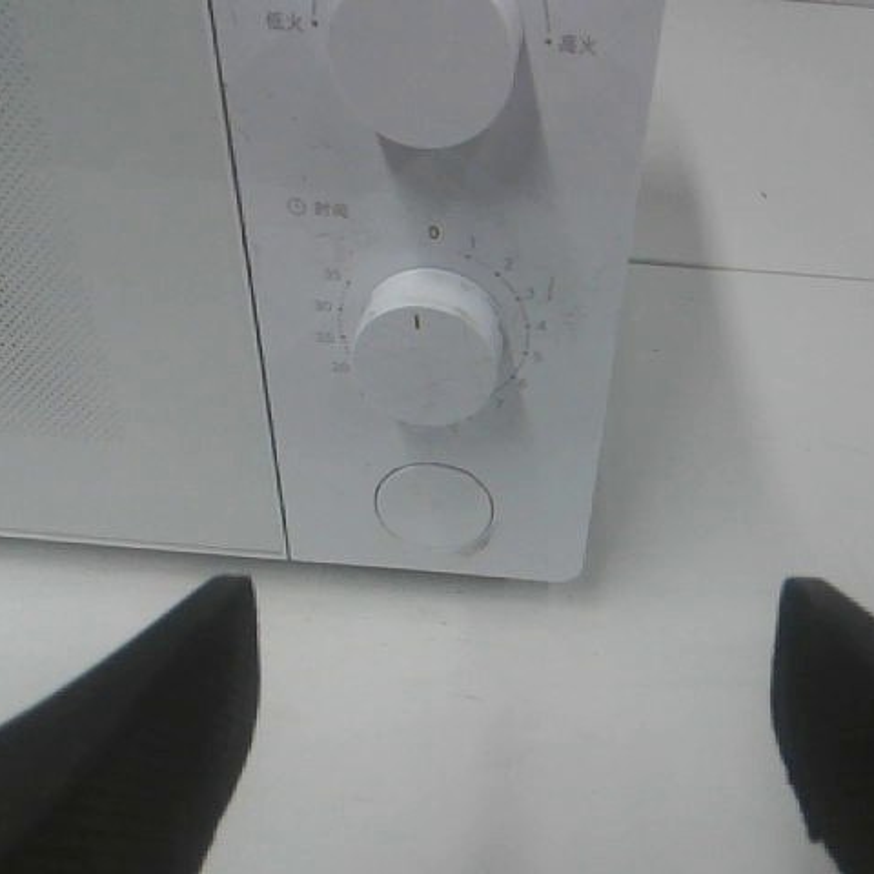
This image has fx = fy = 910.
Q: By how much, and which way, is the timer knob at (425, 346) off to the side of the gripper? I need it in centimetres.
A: 2.1 to the left
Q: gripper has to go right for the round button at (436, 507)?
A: Nope
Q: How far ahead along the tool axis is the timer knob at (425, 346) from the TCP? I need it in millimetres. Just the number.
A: 106
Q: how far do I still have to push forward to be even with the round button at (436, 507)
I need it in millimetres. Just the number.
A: 143
